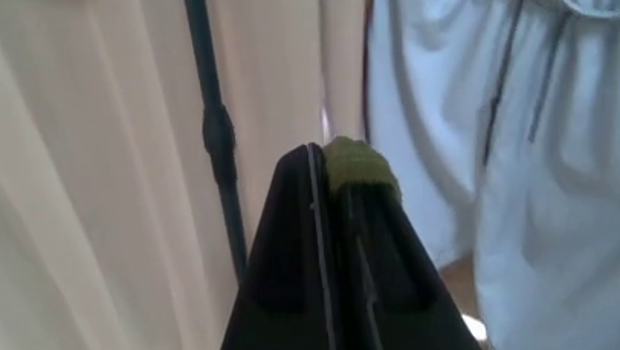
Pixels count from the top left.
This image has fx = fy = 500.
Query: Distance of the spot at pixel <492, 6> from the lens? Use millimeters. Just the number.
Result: 572
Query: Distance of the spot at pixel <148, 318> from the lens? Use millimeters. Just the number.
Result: 983
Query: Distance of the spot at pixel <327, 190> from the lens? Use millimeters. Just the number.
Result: 112
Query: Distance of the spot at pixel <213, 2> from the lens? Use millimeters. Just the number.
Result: 655
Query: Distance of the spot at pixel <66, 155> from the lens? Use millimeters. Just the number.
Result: 682
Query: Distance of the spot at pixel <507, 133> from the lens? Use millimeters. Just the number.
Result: 630
